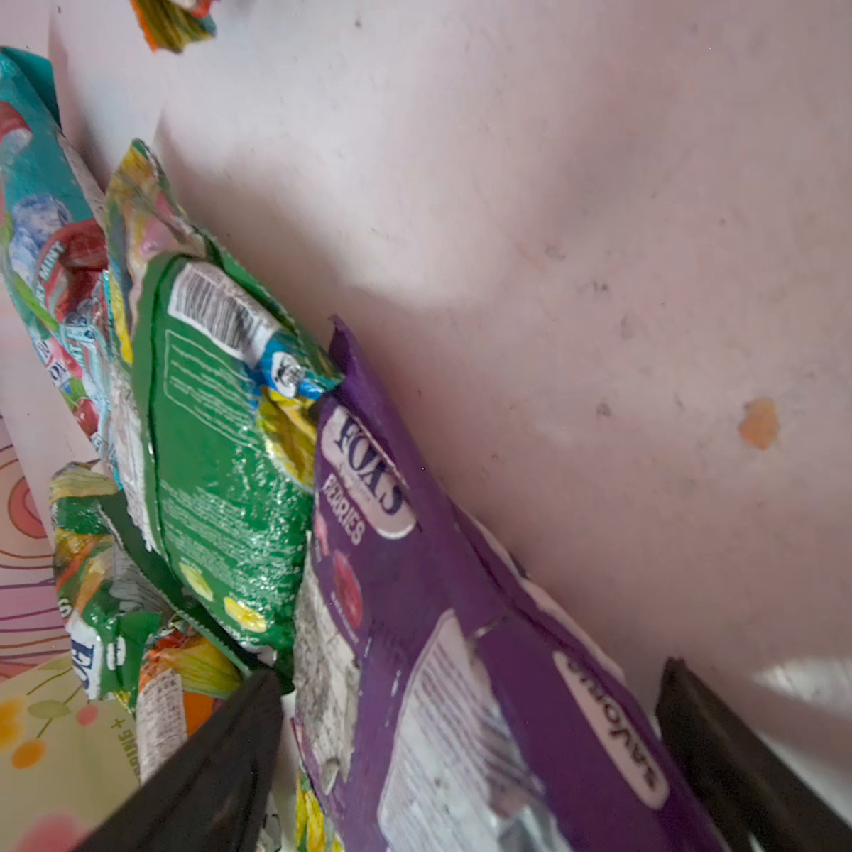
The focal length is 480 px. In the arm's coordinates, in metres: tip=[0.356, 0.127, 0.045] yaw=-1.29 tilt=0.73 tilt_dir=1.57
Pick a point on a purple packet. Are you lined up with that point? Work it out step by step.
Purple packet: at (477, 738)
Where the gripper would land if it went straight down: (456, 697)
Error right in the image ~ 0.011 m
Error up in the image ~ 0.005 m (measured parallel to the ground, though from here the point appears below the landing spot)
Image right, in the arm's axes = (cos(yaw), sin(yaw)) = (cos(-1.29), sin(-1.29)) = (0.277, -0.961)
Image up, in the arm's axes = (-sin(yaw), cos(yaw)) = (0.961, 0.277)
Move = error right * image right + error up * image up = 0.011 * (0.277, -0.961) + 0.005 * (0.961, 0.277) = (0.008, -0.009) m
Goal = tip + move = (0.356, 0.127) + (0.008, -0.009) = (0.364, 0.118) m
Distance to move = sqrt(0.008**2 + (-0.009)**2) = 0.012 m
Lined up (within 0.02 m)? 0.012 < 0.02, so yes
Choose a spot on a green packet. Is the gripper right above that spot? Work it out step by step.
Green packet: at (221, 370)
Where the gripper would land if it went straight down: (456, 697)
Error right in the image ~ -0.086 m
Error up in the image ~ 0.052 m
Image right, in the arm's axes = (cos(yaw), sin(yaw)) = (cos(-1.29), sin(-1.29)) = (0.277, -0.961)
Image up, in the arm's axes = (-sin(yaw), cos(yaw)) = (0.961, 0.277)
Move = error right * image right + error up * image up = -0.086 * (0.277, -0.961) + 0.052 * (0.961, 0.277) = (0.026, 0.097) m
Goal = tip + move = (0.356, 0.127) + (0.026, 0.097) = (0.382, 0.224) m
Distance to move = sqrt(0.026**2 + 0.097**2) = 0.100 m
Lined up (within 0.02 m)? 0.100 >= 0.02, so no
